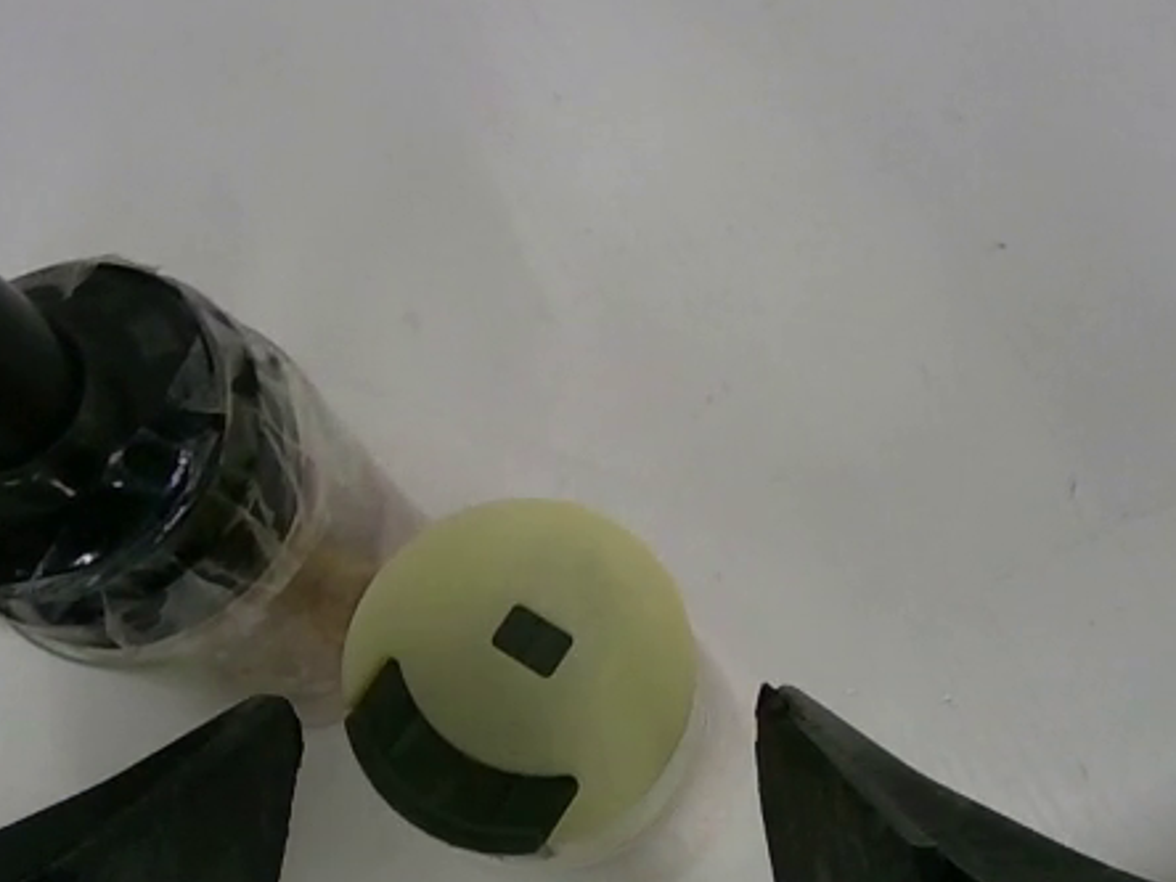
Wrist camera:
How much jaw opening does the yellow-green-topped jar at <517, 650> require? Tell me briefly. 4.5 cm
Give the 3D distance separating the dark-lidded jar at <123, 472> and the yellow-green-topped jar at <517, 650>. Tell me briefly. The distance is about 6.1 cm.
